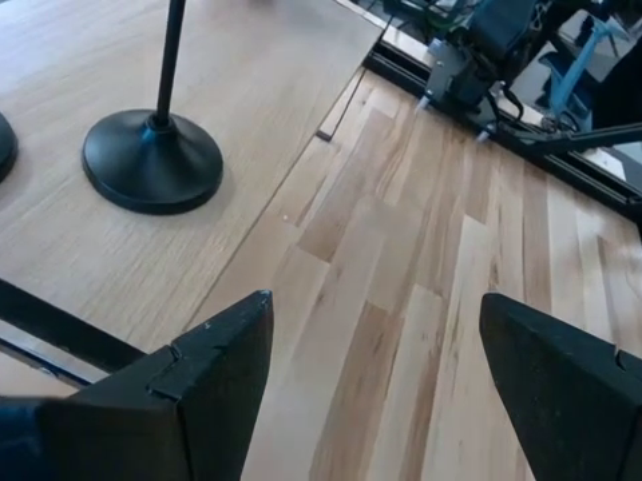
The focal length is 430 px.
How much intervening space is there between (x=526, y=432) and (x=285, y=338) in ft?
0.975

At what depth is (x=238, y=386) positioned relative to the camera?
3.19 inches

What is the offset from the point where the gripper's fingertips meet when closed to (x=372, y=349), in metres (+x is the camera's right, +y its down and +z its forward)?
(0.032, 0.079, 0.284)

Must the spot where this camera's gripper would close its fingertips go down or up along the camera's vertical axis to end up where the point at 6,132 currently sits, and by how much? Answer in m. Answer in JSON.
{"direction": "up", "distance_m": 0.070}

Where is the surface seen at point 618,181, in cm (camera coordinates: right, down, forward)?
(52.7, -10.5, 74.0)

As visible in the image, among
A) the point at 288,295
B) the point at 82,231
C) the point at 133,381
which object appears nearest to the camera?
the point at 133,381

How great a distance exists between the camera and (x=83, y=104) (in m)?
0.242

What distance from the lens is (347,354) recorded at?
381 millimetres

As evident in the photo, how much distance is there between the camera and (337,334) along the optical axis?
1.278 feet

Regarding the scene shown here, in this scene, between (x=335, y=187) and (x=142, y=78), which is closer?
(x=142, y=78)

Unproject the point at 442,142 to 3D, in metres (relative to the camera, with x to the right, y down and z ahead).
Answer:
(0.180, -0.146, 0.636)

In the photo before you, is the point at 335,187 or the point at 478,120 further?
the point at 478,120

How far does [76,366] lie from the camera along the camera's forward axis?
16.8cm

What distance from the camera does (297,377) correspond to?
354 mm

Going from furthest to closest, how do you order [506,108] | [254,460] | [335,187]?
[506,108]
[335,187]
[254,460]

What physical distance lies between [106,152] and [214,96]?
95 mm

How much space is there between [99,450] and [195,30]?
1.103 ft

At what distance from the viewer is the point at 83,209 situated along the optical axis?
0.207 metres

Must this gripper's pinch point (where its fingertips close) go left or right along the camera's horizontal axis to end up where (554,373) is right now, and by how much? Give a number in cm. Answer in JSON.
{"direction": "right", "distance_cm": 2.7}

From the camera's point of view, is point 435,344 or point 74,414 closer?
point 74,414

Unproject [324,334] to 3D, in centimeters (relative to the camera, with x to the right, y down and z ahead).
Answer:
(0.3, 8.4, 38.5)

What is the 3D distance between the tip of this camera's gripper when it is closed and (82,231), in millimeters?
155

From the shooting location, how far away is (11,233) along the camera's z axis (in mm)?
188

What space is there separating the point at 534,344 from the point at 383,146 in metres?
0.521

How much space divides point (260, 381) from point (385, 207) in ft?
1.411

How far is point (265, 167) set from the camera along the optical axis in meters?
0.266

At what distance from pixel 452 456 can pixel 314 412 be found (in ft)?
0.415
